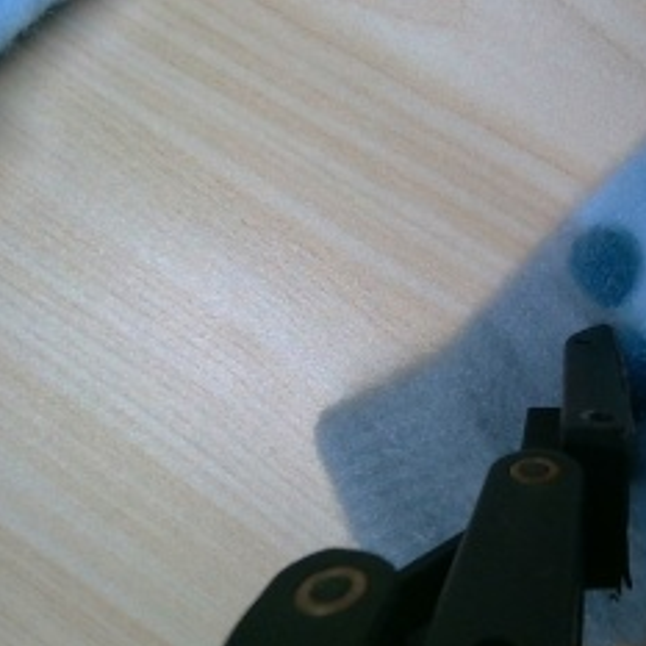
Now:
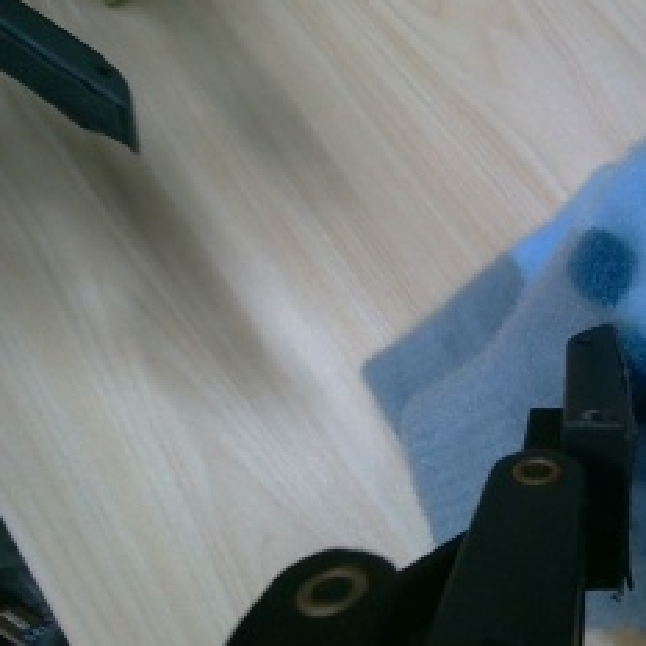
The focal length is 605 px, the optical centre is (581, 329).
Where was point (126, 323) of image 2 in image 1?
out of view
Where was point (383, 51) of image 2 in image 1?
out of view
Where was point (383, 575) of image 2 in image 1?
on the gripper
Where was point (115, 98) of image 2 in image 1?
moved
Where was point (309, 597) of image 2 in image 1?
on the gripper
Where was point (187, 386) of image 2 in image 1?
out of view
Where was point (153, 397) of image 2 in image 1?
out of view
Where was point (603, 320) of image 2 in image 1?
moved
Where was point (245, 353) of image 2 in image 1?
out of view
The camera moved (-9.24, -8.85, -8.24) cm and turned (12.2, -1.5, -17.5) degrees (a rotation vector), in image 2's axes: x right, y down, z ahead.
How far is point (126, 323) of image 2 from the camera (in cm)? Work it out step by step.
Same point in image 1: out of view, so can't triangulate
Depth: about 22.5 cm
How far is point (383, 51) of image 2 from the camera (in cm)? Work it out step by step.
Same point in image 1: out of view, so can't triangulate
Depth: about 24.9 cm
